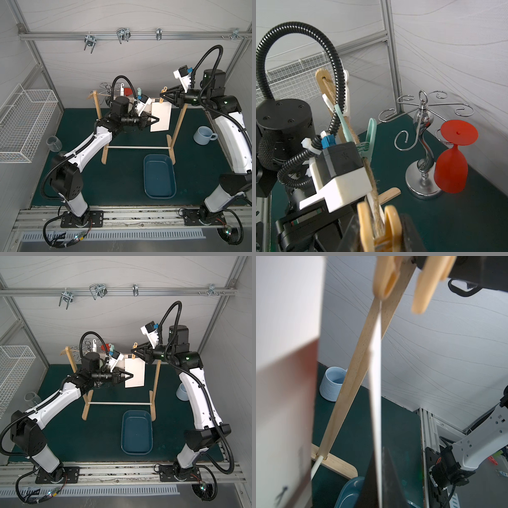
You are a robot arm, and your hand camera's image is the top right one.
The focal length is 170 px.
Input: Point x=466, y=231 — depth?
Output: 50.4 cm
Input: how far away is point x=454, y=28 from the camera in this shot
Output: 47.6 cm
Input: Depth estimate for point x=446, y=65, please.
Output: 55.9 cm
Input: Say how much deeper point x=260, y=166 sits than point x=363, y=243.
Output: 15.6 cm
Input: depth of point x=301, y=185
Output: 20.3 cm
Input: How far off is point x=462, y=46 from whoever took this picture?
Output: 47.7 cm
